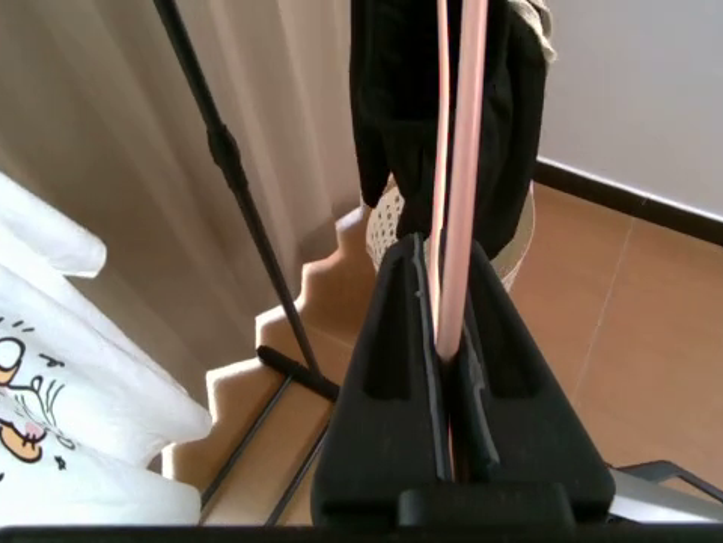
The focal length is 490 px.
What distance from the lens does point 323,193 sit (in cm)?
136.8

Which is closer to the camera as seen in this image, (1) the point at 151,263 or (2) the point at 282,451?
(1) the point at 151,263

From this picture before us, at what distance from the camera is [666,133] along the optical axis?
4.375ft

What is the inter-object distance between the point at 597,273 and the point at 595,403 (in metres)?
0.438

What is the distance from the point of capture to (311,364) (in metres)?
1.196

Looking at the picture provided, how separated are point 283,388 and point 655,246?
1.247m

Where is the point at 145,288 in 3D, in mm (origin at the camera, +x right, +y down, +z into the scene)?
(-424, 34, 1004)

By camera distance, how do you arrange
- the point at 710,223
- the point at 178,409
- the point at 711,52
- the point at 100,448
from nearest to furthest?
the point at 100,448 < the point at 178,409 < the point at 711,52 < the point at 710,223

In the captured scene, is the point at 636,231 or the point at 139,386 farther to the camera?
the point at 636,231

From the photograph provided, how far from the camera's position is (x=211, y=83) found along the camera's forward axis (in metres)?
0.848

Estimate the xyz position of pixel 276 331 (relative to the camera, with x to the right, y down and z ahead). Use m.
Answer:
(-0.242, 0.172, 1.448)

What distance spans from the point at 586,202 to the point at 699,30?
0.654m

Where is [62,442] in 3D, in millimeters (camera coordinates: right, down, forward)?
(-325, 187, 558)

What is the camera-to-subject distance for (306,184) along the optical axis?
4.156 ft

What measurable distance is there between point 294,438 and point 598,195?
123.6 centimetres

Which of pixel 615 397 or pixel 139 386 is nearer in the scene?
pixel 139 386

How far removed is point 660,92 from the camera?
4.123ft

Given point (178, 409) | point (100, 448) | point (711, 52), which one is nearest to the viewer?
point (100, 448)

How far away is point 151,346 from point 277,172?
459mm

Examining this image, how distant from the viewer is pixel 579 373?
1.323 metres

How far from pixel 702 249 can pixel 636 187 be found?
0.976 ft

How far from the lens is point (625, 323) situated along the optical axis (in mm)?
1401

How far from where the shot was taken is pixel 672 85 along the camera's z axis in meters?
1.228
